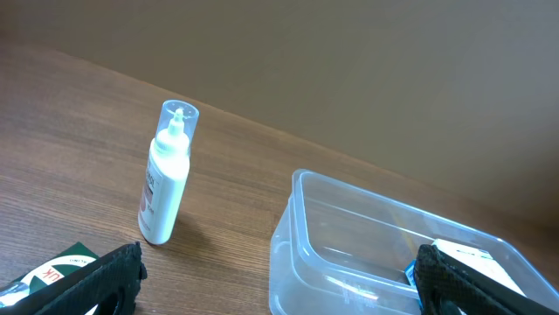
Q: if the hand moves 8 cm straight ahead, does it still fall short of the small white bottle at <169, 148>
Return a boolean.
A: true
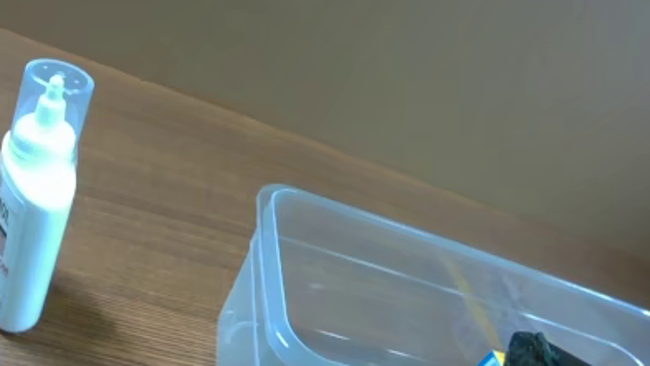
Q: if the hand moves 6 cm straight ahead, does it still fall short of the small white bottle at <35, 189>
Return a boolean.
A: true
